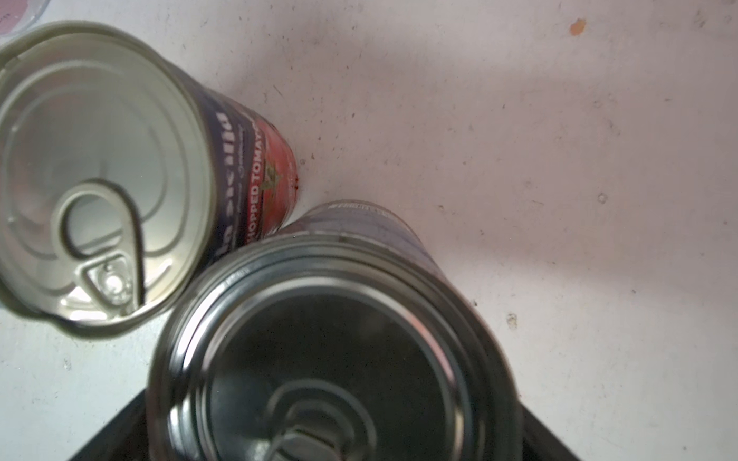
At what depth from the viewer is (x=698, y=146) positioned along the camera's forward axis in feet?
0.60

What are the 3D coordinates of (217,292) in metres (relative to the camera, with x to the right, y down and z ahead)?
(-0.032, 0.012, 0.070)

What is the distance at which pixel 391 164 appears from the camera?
0.18m

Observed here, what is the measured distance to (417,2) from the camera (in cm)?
17.3

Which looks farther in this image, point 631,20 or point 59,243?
point 631,20

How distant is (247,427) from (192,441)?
1.2 cm

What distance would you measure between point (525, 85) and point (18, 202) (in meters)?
0.20

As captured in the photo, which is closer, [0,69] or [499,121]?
[0,69]

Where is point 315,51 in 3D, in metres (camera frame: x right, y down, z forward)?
(-0.029, -0.086, 0.175)

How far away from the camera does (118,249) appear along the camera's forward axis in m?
0.08

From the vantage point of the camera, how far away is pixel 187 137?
7.9 centimetres

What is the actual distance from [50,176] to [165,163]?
0.03 metres

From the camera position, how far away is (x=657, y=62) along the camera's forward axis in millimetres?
178

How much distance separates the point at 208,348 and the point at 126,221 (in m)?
0.04

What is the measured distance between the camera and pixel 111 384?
7.91 inches

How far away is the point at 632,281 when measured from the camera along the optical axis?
0.19 m

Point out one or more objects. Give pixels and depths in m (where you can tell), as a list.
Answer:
- tall blue can (333, 360)
- navy tomato can (83, 173): 0.081 m
